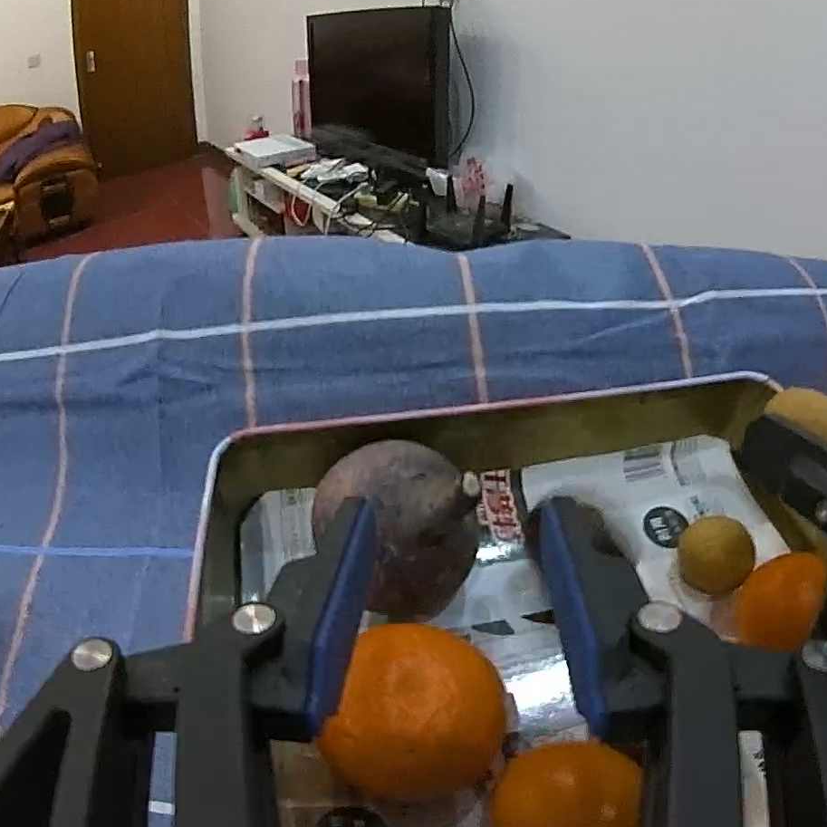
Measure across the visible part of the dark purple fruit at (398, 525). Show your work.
True size ≈ 4.9 cm
Endpoints: (329, 469), (464, 580)
Apparent size = √((464 − 329)² + (580 − 469)²) = 175 px
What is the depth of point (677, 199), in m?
1.046
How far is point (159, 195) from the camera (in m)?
3.023
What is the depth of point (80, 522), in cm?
17.5
